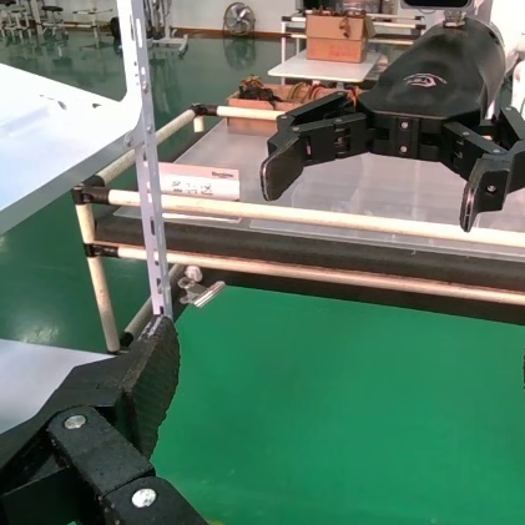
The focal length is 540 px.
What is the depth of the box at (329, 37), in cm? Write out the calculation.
True size ≈ 34.7 cm
Edges: (306, 36), (369, 39)
Size in pixels = √((369 - 306)² + (39 - 36)²) = 63 px
Distance from the camera = focal length × true size / size in pixels = 540 × 34.7 / 63 = 297.4 cm
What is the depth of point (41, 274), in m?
2.48
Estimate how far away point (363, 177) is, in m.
1.26
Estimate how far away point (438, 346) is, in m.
0.76
